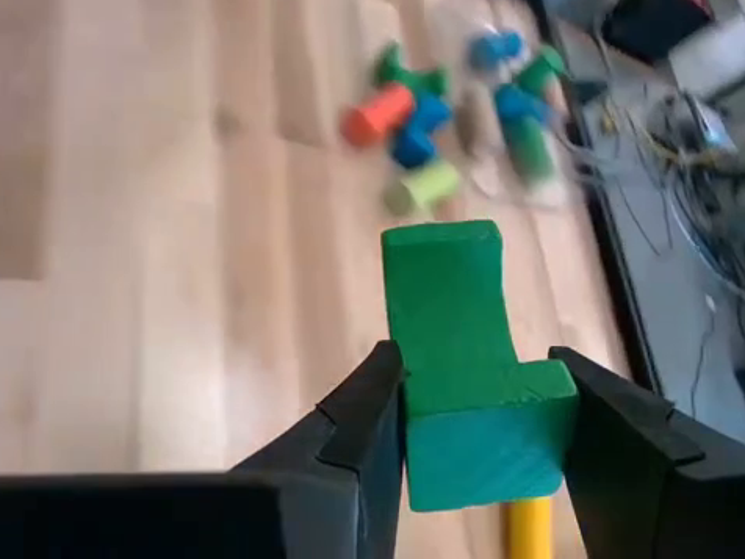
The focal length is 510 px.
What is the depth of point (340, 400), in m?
0.078
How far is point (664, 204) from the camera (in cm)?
255.3
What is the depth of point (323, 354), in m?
0.333
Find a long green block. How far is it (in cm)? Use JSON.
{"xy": [492, 404], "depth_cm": 8.5}
